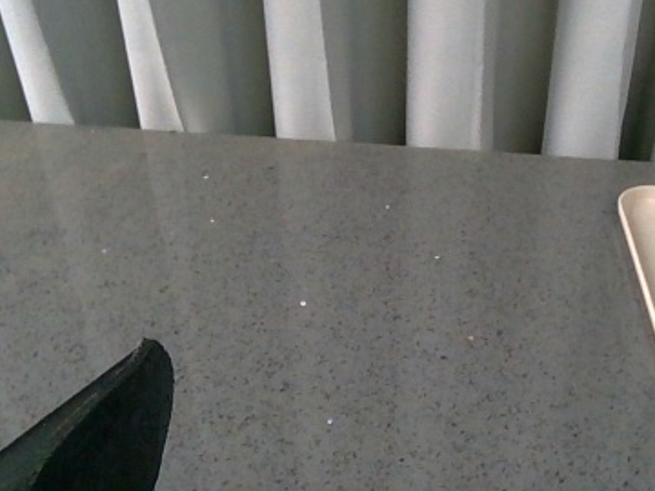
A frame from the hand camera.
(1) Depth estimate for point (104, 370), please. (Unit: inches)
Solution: Around 17.8 in
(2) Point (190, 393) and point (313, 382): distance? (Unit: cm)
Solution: Around 7.1 cm
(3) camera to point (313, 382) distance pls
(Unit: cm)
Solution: Around 43.3 cm
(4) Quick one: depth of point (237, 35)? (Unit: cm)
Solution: Around 69.0 cm
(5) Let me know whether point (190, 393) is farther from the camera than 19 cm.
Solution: Yep
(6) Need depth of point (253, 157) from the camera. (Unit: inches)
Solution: Around 26.9 in
